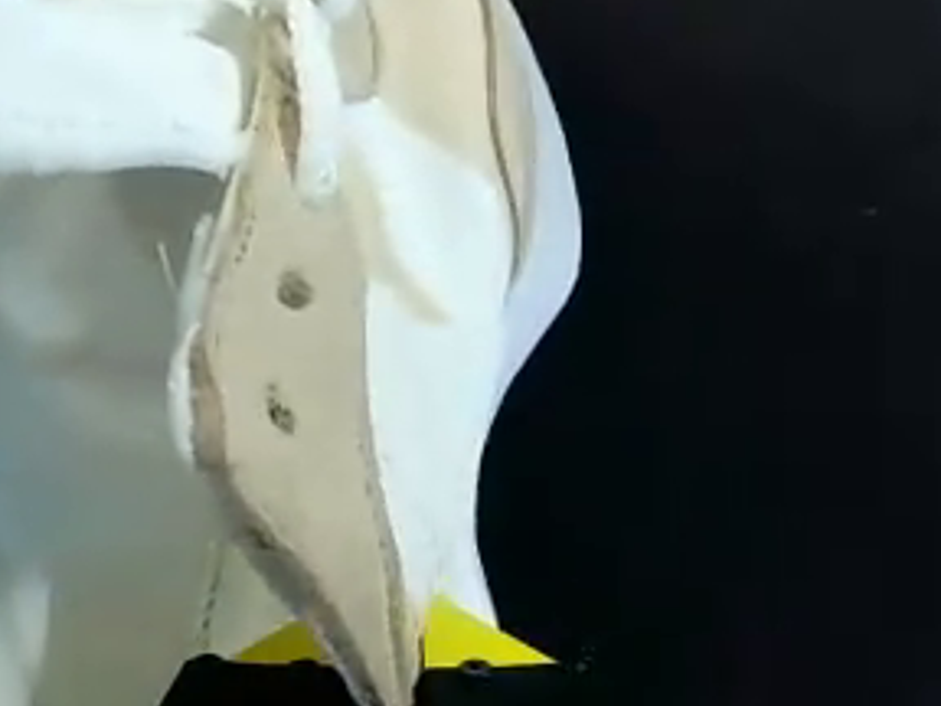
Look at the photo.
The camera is 18.2 cm above the table.
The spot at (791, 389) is 0.0 cm above the table.
